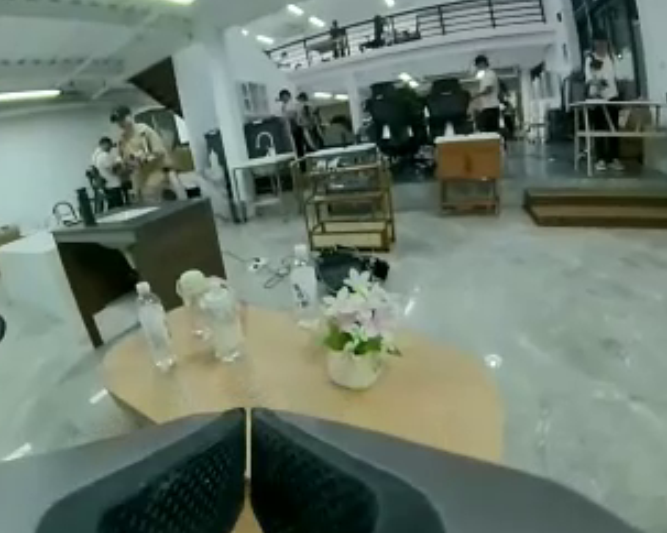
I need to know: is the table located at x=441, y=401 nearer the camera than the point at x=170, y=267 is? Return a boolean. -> true
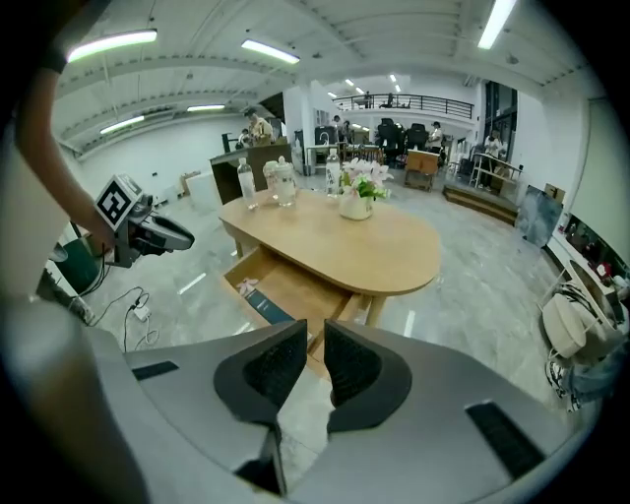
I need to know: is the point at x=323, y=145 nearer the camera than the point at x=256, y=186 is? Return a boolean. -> false
